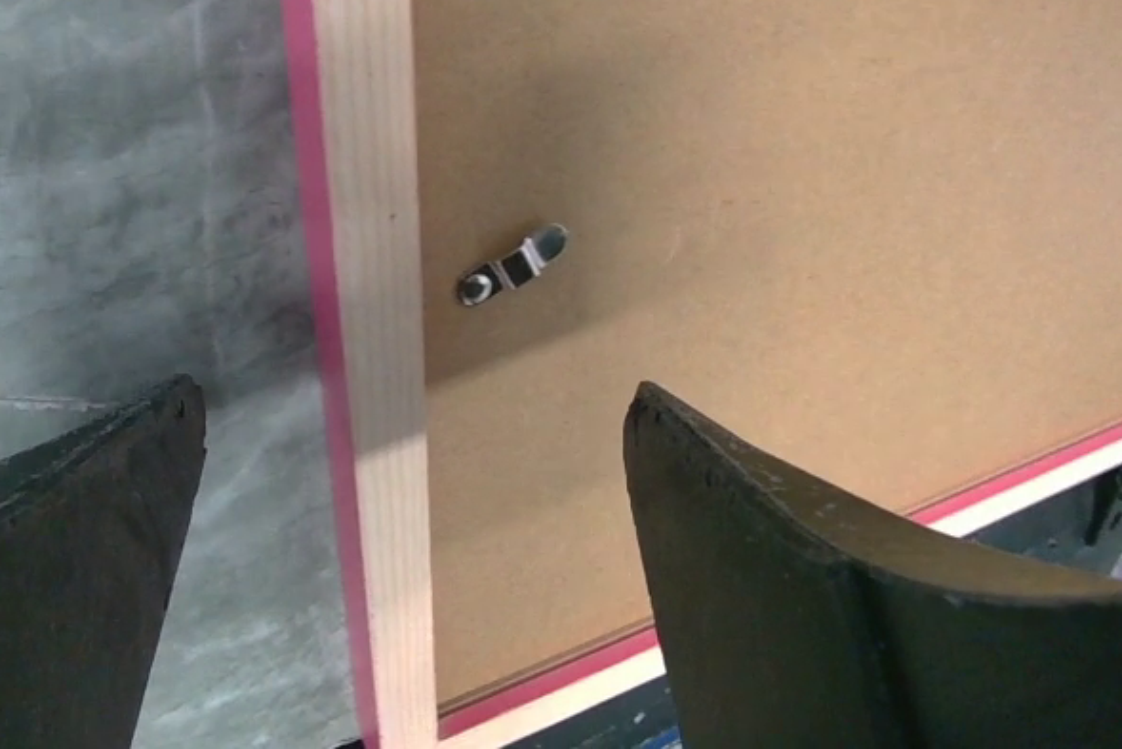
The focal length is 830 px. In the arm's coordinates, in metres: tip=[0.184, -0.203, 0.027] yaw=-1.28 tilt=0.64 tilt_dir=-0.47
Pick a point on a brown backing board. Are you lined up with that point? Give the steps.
Brown backing board: pixel (848, 67)
Going straight down, the gripper lands at: (399, 378)
Gap right in the picture ≈ 0.104 m
Gap up in the picture ≈ 0.050 m
Picture right, in the arm's axes = (cos(yaw), sin(yaw)) = (cos(-1.28), sin(-1.28)) = (0.287, -0.958)
Picture up, in the arm's axes = (-sin(yaw), cos(yaw)) = (0.958, 0.287)
Move = gap right × picture right + gap up × picture up = 0.104 × (0.287, -0.958) + 0.050 × (0.958, 0.287) = (0.078, -0.085) m
Target = tip + move = (0.184, -0.203) + (0.078, -0.085) = (0.262, -0.288) m
Distance to move = √(0.078² + (-0.085)²) = 0.115 m
Lined up (within 0.02 m)? 0.115 ≥ 0.02, so no
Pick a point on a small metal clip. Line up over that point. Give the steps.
Small metal clip: pixel (511, 271)
Going straight down, the gripper lands at: (399, 378)
Gap right in the picture ≈ 0.026 m
Gap up in the picture ≈ 0.016 m
Picture right, in the arm's axes = (cos(yaw), sin(yaw)) = (cos(-1.28), sin(-1.28)) = (0.287, -0.958)
Picture up, in the arm's axes = (-sin(yaw), cos(yaw)) = (0.958, 0.287)
Move = gap right × picture right + gap up × picture up = 0.026 × (0.287, -0.958) + 0.016 × (0.958, 0.287) = (0.023, -0.020) m
Target = tip + move = (0.184, -0.203) + (0.023, -0.020) = (0.207, -0.223) m
Distance to move = √(0.023² + (-0.020)²) = 0.030 m
Lined up already (within 0.02 m)? 0.030 ≥ 0.02, so no
